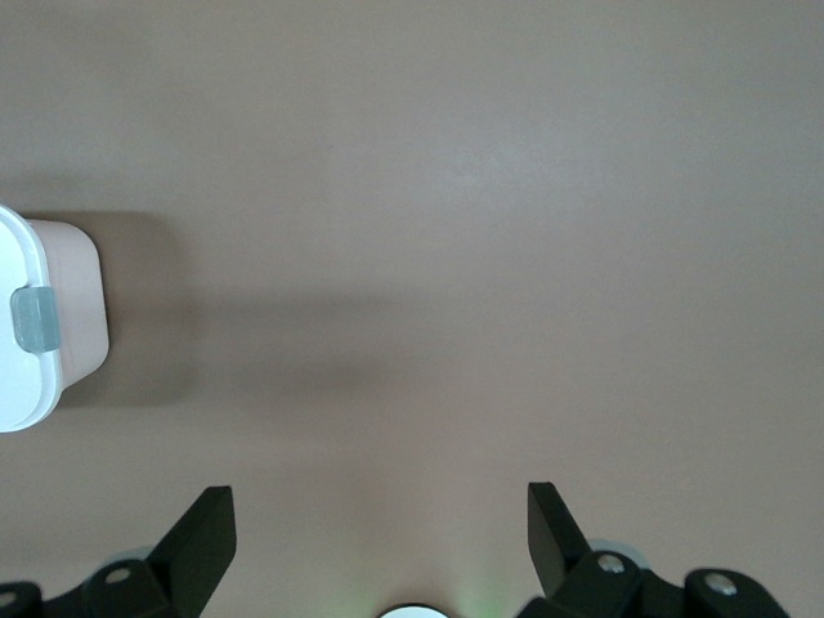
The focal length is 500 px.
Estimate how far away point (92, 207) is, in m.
0.62
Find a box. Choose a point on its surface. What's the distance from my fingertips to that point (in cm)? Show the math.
Where the fingertips would meet: at (382, 492), depth: about 16.4 cm
Box: at (39, 335), depth: about 48.6 cm
Ahead = object depth - fingertip depth = 48.6 - 16.4 = 32.2 cm
Right of the fingertips: about -36.0 cm
Down from the fingertips: about -3.6 cm
Straight-line distance = sqrt(ahead^2 + right^2 + down^2) = sqrt(32.2^2 + (-36.0)^2 + (-3.6)^2) = 48.4 cm
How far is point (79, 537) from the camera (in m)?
0.70
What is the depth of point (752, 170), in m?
0.61
